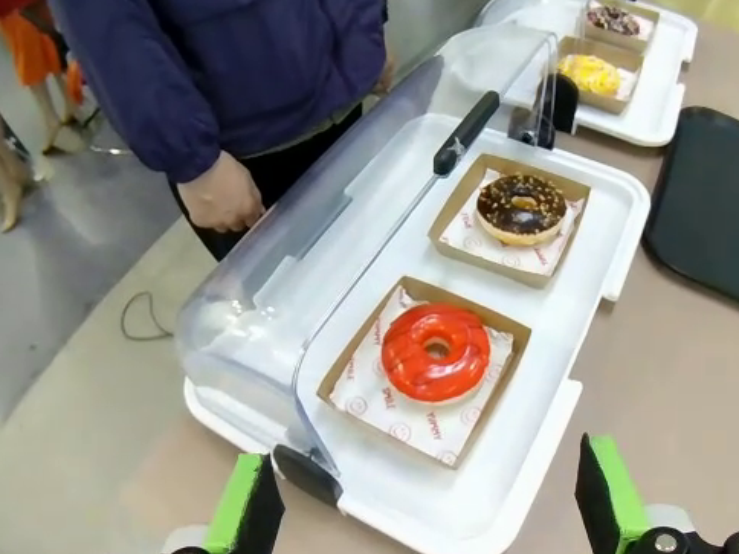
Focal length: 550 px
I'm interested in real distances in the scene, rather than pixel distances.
range the spot at x=469, y=194 to the spot at x=8, y=77 - 3.89 m
range to the spot at x=434, y=344 - 0.48 m
3D dist the spot at x=327, y=426 to the spot at x=434, y=344 - 0.12 m
the spot at x=8, y=77 depth (from camera) - 3.13 m
the spot at x=84, y=299 ↔ the spot at x=43, y=327 distance - 0.19 m
the spot at x=84, y=299 depth estimate - 1.80 m
the spot at x=43, y=327 z-depth - 1.74 m
estimated depth of the spot at x=327, y=426 - 0.45 m
